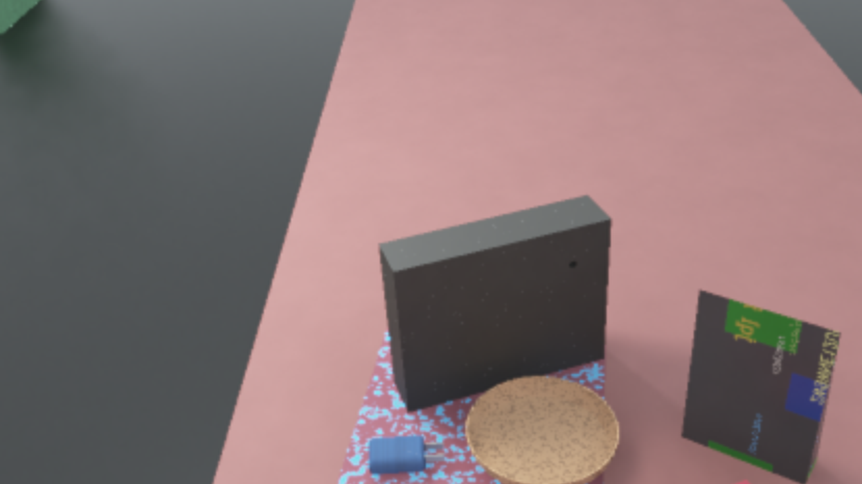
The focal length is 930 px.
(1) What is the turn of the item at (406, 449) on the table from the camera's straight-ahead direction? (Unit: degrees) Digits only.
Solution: 90
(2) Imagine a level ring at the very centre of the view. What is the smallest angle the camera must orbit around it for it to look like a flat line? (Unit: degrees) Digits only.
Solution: 33
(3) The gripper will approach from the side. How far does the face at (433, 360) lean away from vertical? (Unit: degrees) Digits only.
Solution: 0
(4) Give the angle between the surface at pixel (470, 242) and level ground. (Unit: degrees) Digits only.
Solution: 2
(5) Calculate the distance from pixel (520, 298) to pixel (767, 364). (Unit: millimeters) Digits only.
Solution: 196
